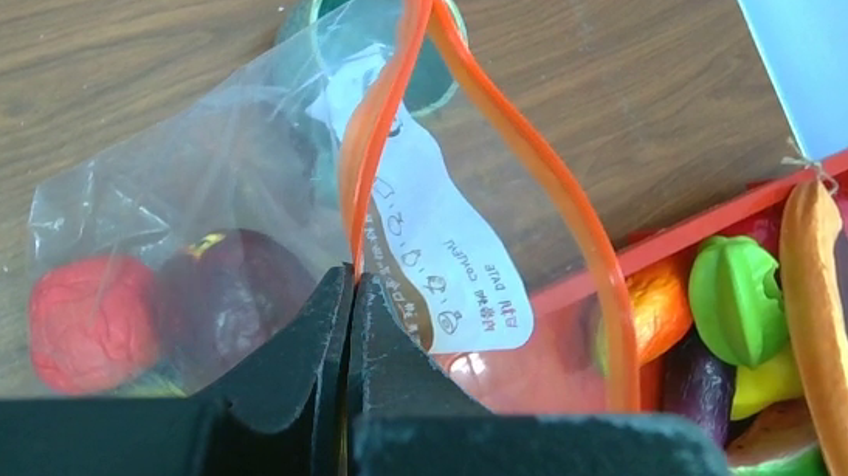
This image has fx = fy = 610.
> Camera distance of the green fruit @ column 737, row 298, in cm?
38.0 cm.
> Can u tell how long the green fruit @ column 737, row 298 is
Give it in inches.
3.5 in.
